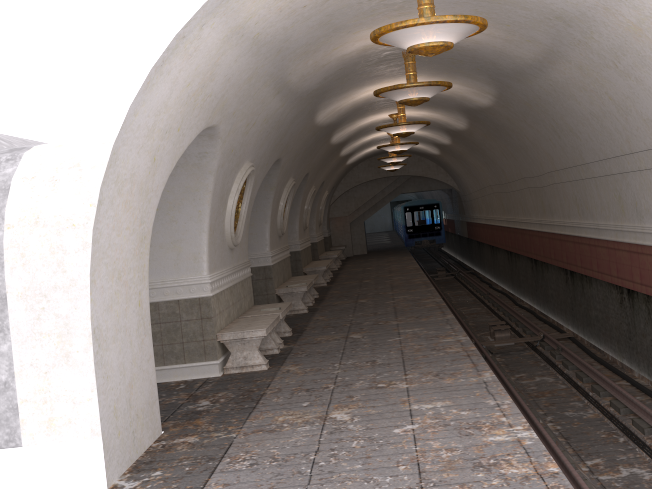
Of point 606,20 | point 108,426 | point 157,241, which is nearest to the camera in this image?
point 108,426

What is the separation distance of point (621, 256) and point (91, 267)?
28.3 feet

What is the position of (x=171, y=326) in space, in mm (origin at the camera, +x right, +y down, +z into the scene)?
(-1858, 987, 10901)

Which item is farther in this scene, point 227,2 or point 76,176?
point 76,176

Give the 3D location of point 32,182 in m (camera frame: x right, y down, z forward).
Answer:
(-2.76, -0.59, 8.55)

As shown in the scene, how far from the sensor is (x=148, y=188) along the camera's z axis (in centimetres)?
776

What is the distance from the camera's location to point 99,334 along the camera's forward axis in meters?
6.69

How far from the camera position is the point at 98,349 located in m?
6.64

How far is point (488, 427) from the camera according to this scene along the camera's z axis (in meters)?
6.98

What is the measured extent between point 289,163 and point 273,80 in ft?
21.5

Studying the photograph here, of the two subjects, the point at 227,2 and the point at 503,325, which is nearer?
the point at 227,2

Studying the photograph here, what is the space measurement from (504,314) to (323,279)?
4834 mm

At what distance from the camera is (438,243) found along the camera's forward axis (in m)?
46.5

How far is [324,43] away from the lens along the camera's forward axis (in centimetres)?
1027

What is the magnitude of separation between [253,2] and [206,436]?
371 centimetres

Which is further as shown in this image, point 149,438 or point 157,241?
point 157,241

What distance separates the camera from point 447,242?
4913 cm

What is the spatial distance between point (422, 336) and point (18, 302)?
575 cm

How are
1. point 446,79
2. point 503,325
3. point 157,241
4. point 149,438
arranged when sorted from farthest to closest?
point 503,325, point 446,79, point 157,241, point 149,438

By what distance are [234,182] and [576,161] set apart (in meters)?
5.68

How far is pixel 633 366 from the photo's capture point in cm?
1313

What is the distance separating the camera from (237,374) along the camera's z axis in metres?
10.9

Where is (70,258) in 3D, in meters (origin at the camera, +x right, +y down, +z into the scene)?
(-2.31, 0.12, 8.22)
